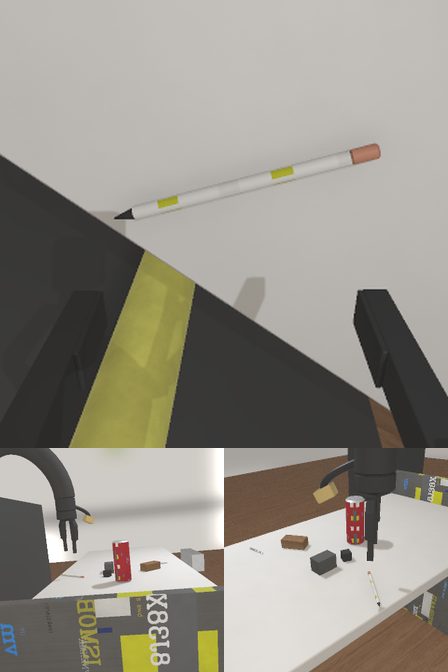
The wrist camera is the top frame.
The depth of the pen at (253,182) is 21.0 cm.
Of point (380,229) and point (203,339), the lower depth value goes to point (380,229).
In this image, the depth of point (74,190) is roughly 22.4 cm.
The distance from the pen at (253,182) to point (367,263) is 7.6 cm.
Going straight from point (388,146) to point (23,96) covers 16.3 cm.
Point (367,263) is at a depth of 23.6 cm.
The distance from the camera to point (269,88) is 19.5 cm.
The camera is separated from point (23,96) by 20.3 cm.
